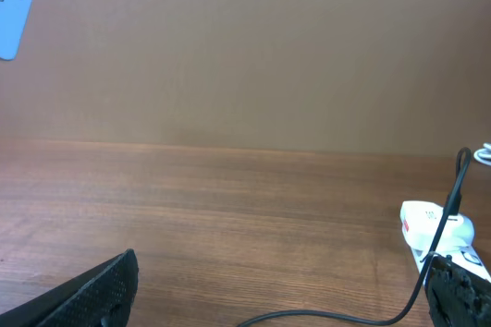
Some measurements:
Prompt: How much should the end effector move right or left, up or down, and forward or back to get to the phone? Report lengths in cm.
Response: left by 21.3 cm; up by 6.8 cm; forward by 17.9 cm

